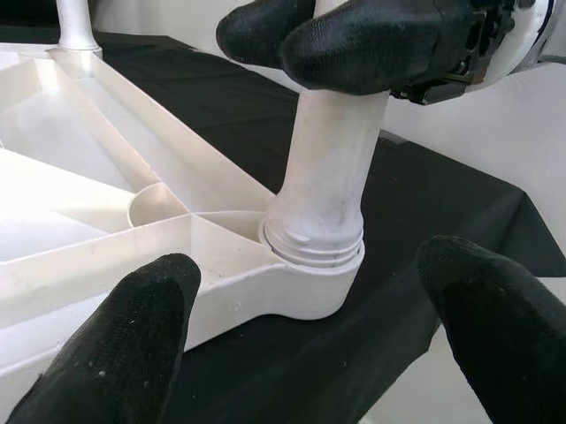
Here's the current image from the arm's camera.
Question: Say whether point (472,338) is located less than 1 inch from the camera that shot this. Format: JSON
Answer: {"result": false}

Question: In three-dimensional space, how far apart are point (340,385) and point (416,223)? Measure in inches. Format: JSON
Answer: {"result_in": 7.0}

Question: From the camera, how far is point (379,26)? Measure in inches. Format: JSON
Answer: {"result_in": 3.5}

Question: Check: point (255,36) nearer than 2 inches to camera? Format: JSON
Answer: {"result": false}

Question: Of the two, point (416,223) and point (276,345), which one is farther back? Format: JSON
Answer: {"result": "point (416,223)"}

